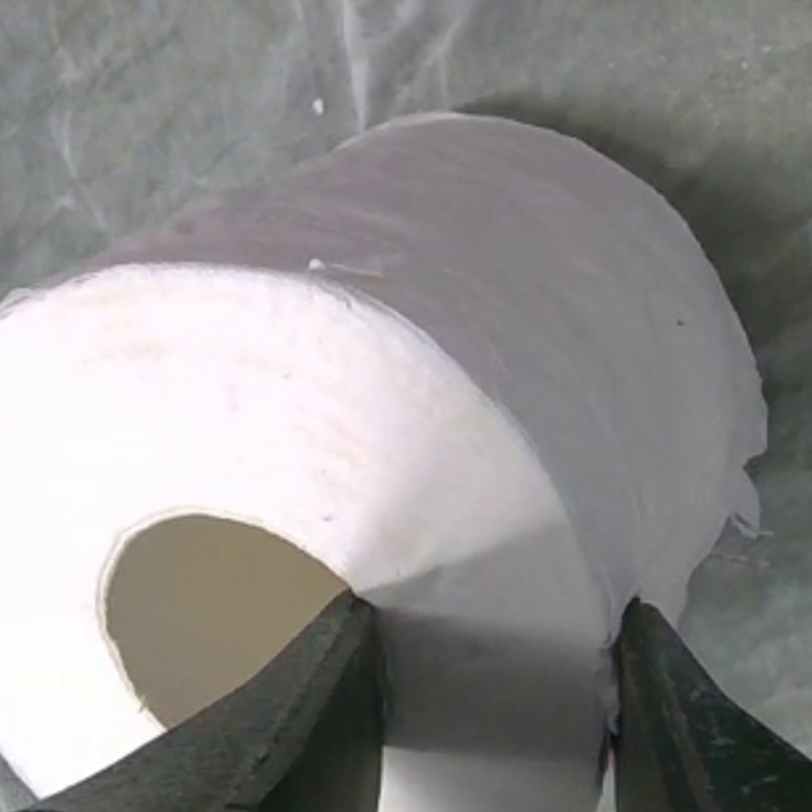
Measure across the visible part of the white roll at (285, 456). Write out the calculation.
Real size ≈ 8.0 cm
Edge pixels: (3, 304), (613, 633)
Size in the image = √((613 - 3)² + (633 - 304)²) = 693 px
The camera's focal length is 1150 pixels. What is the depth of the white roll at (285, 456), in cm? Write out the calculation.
Depth = focal length × real size / size in the image = 1150 × 8.0 / 693 = 13.3 cm
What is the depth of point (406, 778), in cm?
14.6
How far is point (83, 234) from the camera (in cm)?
27.2
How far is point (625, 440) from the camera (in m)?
0.15
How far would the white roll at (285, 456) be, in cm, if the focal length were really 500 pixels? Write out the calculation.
Depth = focal length × real size / size in the image = 500 × 8.0 / 693 = 5.8 cm
